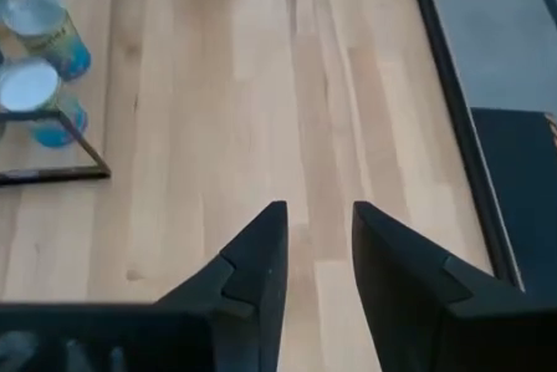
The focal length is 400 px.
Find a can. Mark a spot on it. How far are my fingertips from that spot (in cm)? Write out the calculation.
Where the fingertips would meet: at (315, 218), depth ≈ 10.9 cm
Can: at (37, 20), depth ≈ 47.1 cm
Forward = object depth − fingertip depth = 47.1 − 10.9 = 36.2 cm
Right of the fingertips ≈ -29.2 cm
Down from the fingertips ≈ -17.1 cm
Distance = √(forward² + right² + down²) = √(36.2² + (-29.2)² + (-17.1)²) = 49.6 cm
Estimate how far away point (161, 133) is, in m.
0.580
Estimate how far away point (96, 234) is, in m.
0.514
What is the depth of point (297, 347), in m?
0.481
